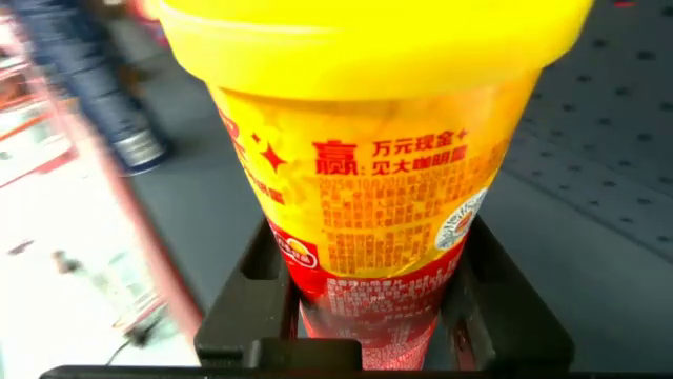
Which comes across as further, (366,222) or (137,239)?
(137,239)

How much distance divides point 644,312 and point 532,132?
15.3 cm

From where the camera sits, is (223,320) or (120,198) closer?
(223,320)

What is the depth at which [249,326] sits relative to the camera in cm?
7.4

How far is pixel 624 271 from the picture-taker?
256mm

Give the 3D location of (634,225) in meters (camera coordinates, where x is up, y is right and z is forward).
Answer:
(-0.027, 0.232, 0.265)

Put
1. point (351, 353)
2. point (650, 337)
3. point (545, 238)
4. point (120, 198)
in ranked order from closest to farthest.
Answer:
point (351, 353) → point (650, 337) → point (545, 238) → point (120, 198)

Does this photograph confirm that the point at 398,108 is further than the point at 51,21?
No

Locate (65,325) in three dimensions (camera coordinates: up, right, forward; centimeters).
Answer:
(-52.1, -103.9, 133.5)

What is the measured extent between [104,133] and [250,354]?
1.136 feet

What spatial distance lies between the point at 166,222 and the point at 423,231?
1.035ft

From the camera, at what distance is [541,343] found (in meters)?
0.068

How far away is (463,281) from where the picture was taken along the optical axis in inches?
3.36

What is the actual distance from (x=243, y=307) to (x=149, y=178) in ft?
1.127

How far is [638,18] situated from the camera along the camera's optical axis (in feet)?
0.679

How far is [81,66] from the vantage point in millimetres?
282

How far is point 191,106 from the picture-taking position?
464 millimetres

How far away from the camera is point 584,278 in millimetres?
255

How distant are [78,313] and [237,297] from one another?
167.6cm

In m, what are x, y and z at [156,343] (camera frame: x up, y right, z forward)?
(-0.544, -0.635, 1.228)

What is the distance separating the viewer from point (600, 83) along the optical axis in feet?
0.784

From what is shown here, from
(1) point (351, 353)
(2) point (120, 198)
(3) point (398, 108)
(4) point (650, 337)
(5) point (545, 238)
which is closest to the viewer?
(3) point (398, 108)

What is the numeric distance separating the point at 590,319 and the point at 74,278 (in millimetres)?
1793
